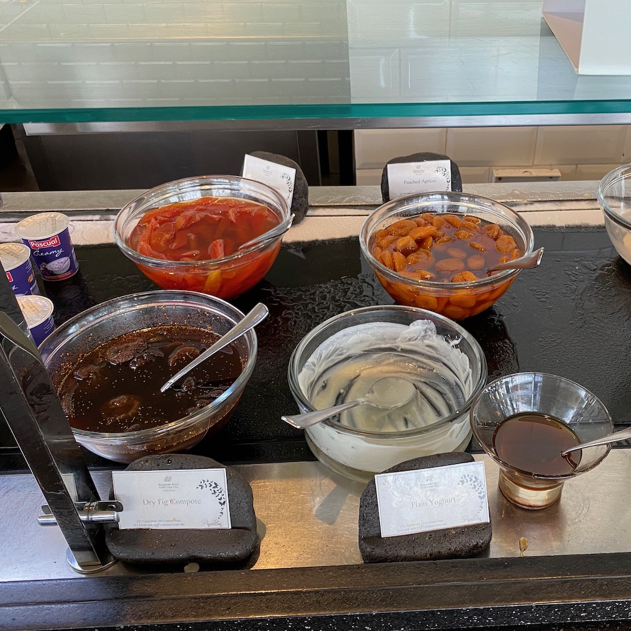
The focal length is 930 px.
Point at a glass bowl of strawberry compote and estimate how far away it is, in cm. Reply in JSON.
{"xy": [204, 232], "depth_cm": 110.5}
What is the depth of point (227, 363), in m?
0.964
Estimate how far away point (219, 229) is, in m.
1.109
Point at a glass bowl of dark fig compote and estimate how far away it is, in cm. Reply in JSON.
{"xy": [139, 364], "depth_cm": 96.4}
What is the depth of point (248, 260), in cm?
106.5
